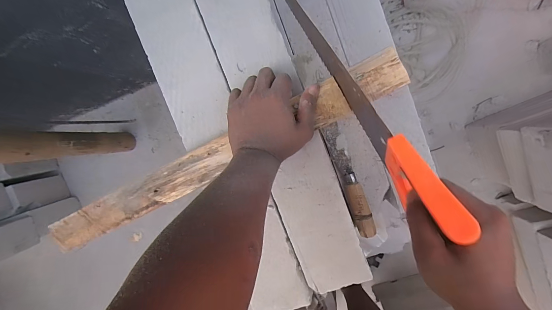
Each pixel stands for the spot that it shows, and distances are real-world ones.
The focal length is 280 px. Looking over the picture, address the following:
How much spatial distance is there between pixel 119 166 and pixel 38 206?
1.095ft

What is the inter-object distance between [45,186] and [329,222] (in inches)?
41.29

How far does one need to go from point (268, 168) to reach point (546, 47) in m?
1.108

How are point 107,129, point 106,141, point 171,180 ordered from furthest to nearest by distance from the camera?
point 107,129 > point 106,141 > point 171,180

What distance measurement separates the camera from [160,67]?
40.8 centimetres

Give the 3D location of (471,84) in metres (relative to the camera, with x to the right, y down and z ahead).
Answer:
(0.656, -0.236, 0.928)

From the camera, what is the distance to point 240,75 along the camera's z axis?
40.1 centimetres

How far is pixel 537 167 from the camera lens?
631mm

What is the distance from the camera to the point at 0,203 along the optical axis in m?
0.846

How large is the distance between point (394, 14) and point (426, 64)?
0.195 metres

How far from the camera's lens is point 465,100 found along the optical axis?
3.070 ft

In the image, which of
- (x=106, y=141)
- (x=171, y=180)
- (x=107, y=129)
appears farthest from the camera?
(x=107, y=129)

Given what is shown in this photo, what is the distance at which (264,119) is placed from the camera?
13.01 inches

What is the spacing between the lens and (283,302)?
17.51 inches

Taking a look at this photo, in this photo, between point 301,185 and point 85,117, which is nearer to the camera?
point 301,185

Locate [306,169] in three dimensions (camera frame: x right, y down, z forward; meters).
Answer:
(0.045, 0.021, 0.414)

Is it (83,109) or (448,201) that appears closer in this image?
(448,201)

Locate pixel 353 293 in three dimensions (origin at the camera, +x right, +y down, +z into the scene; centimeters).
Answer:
(26.6, 47.6, 95.3)

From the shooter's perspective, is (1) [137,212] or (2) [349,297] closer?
(1) [137,212]

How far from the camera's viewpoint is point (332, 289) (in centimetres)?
43.1

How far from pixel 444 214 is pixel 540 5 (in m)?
1.087

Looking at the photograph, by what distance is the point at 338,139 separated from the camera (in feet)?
1.929

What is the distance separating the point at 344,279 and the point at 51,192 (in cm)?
108.2
